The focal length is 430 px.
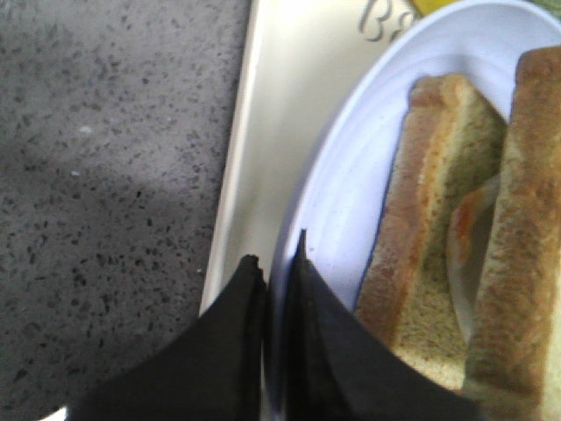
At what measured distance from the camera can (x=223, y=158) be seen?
166 mm

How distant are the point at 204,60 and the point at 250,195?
55 millimetres

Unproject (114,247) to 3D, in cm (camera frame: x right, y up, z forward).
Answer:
(-5.4, -1.8, 13.9)

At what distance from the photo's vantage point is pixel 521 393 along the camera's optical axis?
113 millimetres

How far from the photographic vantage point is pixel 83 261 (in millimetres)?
133

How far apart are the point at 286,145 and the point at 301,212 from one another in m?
0.075

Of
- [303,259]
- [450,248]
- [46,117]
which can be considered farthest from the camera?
[450,248]

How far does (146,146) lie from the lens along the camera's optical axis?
0.488ft

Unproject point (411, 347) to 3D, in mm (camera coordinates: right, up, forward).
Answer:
(47, -56, 155)

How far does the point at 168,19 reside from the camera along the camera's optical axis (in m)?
0.159

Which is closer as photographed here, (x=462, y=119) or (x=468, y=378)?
(x=468, y=378)

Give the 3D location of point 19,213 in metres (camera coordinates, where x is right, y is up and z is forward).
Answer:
(-0.075, -0.006, 0.125)

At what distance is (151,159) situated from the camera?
149 mm

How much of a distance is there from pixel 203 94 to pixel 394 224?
0.287 feet

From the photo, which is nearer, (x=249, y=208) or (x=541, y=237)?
(x=541, y=237)

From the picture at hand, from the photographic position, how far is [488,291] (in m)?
0.133

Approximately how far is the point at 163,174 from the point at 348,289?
80 millimetres

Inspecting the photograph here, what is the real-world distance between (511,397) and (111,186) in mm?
131

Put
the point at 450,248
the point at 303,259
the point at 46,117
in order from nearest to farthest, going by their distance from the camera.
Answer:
the point at 303,259 < the point at 46,117 < the point at 450,248

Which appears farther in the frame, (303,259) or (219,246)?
(219,246)

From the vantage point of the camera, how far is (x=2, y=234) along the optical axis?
0.398 ft

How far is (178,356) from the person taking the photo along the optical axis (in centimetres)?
7.0

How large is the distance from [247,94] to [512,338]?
0.119m
